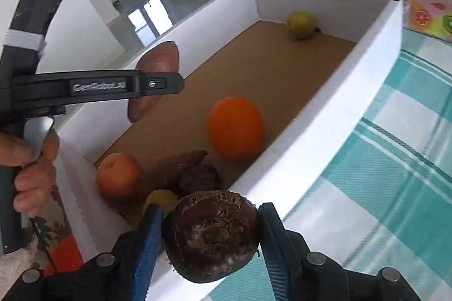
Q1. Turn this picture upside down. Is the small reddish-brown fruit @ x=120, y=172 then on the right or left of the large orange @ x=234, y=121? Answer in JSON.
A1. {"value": "right"}

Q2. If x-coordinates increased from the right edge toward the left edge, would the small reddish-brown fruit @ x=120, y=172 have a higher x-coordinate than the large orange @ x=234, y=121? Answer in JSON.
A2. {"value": "yes"}

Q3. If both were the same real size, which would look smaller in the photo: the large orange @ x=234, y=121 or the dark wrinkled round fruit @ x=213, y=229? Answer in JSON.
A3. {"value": "the large orange"}

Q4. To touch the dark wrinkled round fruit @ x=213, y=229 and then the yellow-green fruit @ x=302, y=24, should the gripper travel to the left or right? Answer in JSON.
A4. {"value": "right"}

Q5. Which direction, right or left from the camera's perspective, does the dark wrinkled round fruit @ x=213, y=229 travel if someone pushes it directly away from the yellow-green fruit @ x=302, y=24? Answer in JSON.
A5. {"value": "left"}

